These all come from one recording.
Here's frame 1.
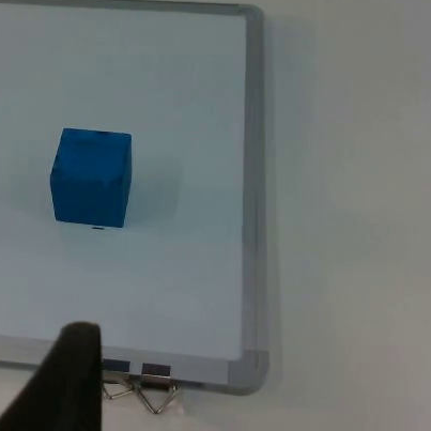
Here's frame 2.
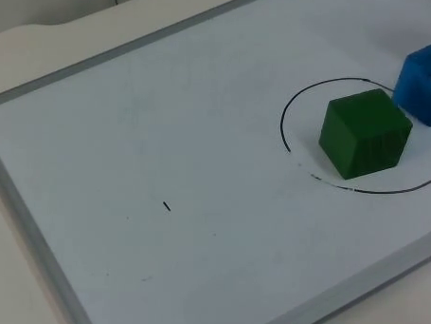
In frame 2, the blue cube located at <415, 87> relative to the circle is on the right.
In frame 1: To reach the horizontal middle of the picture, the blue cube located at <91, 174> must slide right.
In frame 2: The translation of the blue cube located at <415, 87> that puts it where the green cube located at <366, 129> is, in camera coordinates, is 6.0 cm left, 4.4 cm down and 4.4 cm back.
